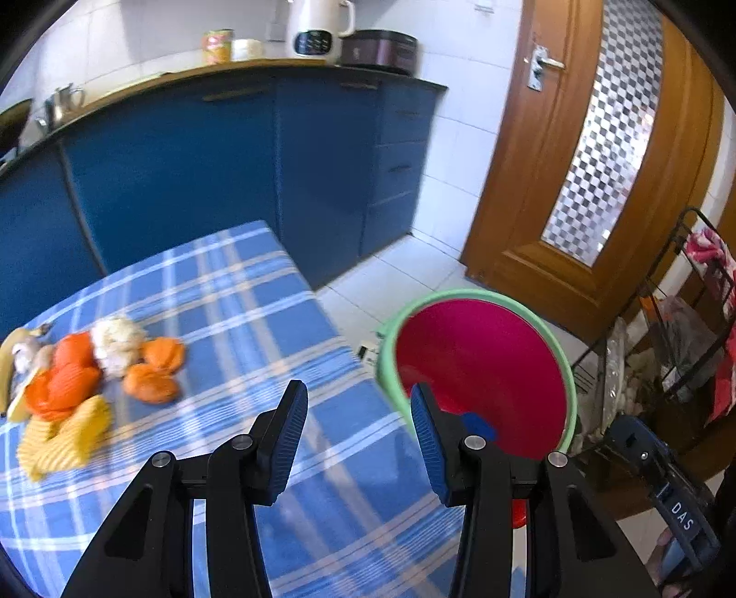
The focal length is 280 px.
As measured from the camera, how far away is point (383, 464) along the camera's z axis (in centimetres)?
17.9

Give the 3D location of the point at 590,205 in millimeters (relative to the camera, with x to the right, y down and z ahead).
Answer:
(818, -386, 711)

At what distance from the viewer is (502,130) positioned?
0.79 meters

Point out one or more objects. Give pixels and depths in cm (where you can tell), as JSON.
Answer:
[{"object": "white crumpled wad", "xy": [115, 338]}, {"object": "banana peel", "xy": [9, 363]}, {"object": "blue checked tablecloth", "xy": [230, 322], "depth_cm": 25.2}, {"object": "wooden door", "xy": [598, 161]}]

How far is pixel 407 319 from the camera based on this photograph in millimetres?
310

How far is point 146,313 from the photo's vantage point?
24.7 cm

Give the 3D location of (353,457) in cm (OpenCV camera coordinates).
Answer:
(-0.6, 10.1, 18.1)

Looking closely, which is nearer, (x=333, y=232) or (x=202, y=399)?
(x=202, y=399)

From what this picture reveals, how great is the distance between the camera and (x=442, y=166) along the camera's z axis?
109.5 centimetres

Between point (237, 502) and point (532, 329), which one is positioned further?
point (532, 329)

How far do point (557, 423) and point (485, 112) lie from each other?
1109 millimetres

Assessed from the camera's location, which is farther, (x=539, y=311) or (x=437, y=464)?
(x=539, y=311)

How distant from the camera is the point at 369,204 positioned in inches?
39.57

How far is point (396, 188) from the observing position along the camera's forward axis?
107.5cm

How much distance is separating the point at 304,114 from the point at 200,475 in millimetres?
746

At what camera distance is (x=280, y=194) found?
0.68 m

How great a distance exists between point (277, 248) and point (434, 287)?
3.027 ft

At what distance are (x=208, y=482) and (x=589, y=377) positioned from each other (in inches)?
44.85
